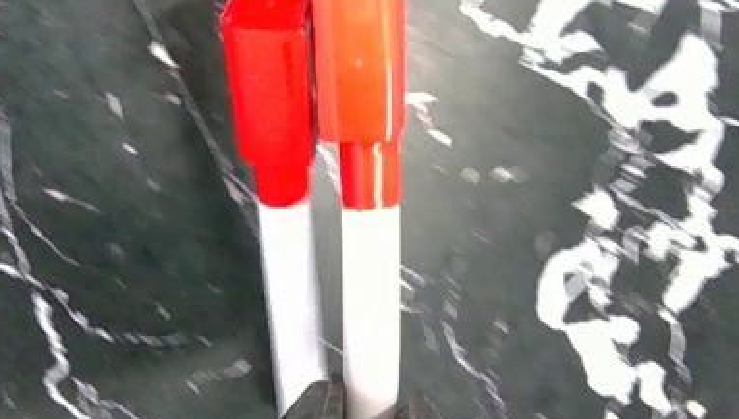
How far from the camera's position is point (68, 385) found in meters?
0.17

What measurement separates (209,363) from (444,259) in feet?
0.19

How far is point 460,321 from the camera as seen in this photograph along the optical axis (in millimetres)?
196

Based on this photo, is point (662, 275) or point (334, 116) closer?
point (334, 116)

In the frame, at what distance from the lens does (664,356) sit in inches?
8.75

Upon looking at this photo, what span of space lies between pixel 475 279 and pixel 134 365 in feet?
0.26

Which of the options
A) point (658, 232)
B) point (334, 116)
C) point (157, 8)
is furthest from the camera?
point (658, 232)

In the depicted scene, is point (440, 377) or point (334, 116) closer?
point (334, 116)

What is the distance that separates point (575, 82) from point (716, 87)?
1.51 inches

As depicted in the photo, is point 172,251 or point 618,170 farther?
point 618,170

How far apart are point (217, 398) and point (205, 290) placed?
0.03 meters

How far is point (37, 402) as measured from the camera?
16.8 cm

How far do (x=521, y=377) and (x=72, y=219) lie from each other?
114mm

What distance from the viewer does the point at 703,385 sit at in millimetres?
231

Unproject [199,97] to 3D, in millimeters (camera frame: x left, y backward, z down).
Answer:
(32, -159, -21)

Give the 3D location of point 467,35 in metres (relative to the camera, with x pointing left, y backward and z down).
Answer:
(-0.020, -0.173, -0.035)

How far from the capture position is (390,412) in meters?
0.13

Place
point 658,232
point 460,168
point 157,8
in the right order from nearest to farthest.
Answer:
point 157,8 → point 460,168 → point 658,232

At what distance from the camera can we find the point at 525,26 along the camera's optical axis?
0.578 feet

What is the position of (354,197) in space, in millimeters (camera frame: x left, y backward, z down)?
(2, -120, -1)

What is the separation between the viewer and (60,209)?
0.517ft

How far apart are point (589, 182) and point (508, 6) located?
0.05m

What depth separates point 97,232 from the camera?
0.16m
